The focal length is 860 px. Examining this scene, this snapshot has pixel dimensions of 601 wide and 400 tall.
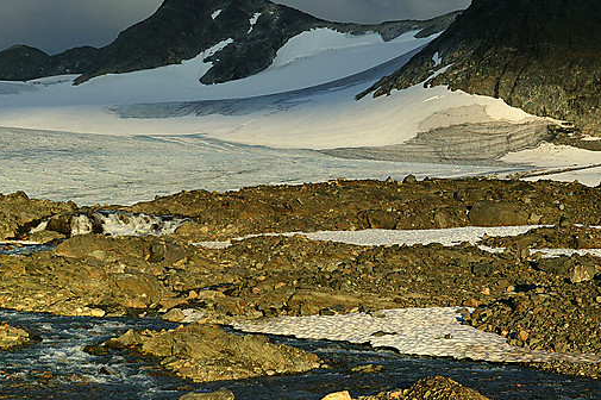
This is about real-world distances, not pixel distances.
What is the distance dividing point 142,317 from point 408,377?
725 cm

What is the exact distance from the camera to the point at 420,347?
1564 centimetres

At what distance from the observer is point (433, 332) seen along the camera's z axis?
656 inches

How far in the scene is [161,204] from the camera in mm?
34522

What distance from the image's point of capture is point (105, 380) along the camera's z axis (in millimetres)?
12853

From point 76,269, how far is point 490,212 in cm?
1583

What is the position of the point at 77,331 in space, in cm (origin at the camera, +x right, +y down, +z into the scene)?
(-435, 257, 1652)

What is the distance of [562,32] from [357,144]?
61.4 ft

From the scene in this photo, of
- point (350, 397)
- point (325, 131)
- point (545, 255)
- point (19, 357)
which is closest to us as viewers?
point (350, 397)

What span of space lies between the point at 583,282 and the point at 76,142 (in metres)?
40.7

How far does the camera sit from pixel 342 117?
7254cm

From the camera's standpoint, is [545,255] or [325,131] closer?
[545,255]

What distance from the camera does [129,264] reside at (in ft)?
73.5

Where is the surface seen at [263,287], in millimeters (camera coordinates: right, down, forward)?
(-847, 2007, 19659)

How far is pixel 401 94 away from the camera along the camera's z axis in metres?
73.3

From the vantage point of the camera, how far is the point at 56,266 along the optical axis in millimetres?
20692

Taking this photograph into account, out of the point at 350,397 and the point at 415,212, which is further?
the point at 415,212

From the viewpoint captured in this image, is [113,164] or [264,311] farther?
[113,164]

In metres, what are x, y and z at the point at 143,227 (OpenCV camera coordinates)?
(-5.62, 1.00, 30.56)

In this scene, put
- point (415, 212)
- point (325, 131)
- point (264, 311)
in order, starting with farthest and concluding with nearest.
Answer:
point (325, 131), point (415, 212), point (264, 311)

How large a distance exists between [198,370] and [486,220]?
19.1 m

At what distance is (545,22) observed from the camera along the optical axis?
69.2 m

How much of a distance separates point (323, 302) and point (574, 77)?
5179cm
